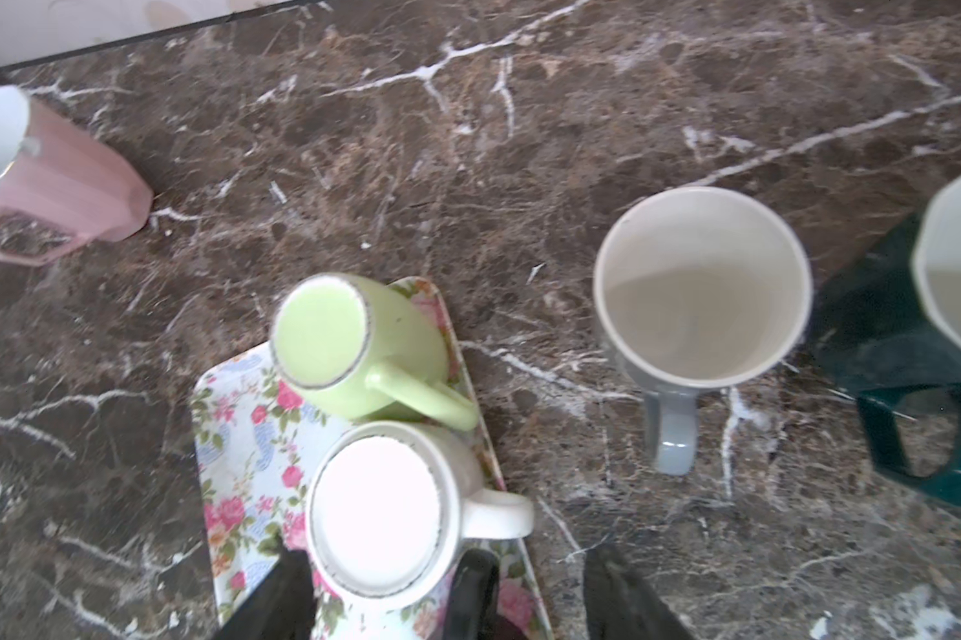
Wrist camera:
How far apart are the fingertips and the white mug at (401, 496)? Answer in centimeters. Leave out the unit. 12
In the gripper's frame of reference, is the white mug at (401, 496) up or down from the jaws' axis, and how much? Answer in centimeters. down: 8
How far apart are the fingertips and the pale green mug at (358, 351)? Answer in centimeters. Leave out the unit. 13
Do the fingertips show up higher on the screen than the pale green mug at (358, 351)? no
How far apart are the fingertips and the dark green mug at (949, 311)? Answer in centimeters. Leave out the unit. 19
